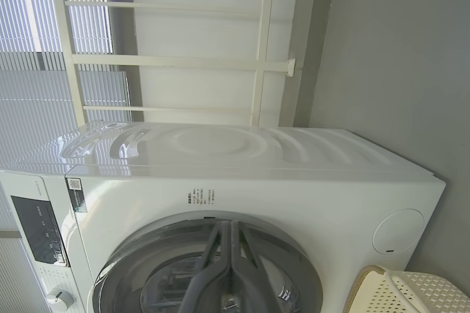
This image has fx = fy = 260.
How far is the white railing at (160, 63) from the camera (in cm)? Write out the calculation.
Physical span: about 95.1 cm
Endpoints: (65, 63), (294, 63)
Apparent span = 294 - 65 = 229 px
Distance = focal length * physical span / apparent span = 260 * 95.1 / 229 = 108.0 cm
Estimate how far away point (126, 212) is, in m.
0.44
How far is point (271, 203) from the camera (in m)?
0.44
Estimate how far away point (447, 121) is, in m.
0.46
